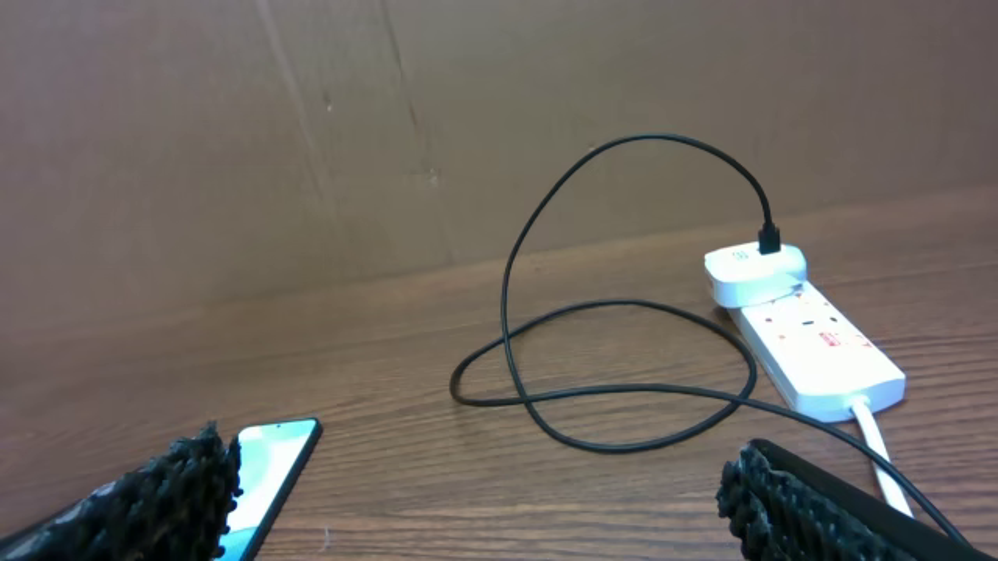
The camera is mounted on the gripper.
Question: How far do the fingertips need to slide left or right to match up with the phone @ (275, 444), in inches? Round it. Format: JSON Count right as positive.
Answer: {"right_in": -7}

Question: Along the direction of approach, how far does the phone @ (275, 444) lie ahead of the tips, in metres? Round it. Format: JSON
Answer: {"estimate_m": 0.23}

